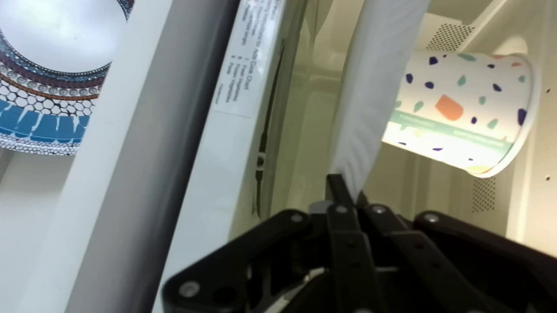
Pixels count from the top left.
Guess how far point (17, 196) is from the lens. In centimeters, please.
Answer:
Its depth is about 52.3 cm.
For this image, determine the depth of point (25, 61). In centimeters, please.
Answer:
About 47.0 cm.
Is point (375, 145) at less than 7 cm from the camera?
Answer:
no
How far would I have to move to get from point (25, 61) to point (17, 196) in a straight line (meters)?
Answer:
The distance is about 0.219 m.
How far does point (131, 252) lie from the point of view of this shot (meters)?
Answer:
0.163 m from the camera.
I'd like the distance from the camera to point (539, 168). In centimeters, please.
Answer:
I'd say 23.1 cm.
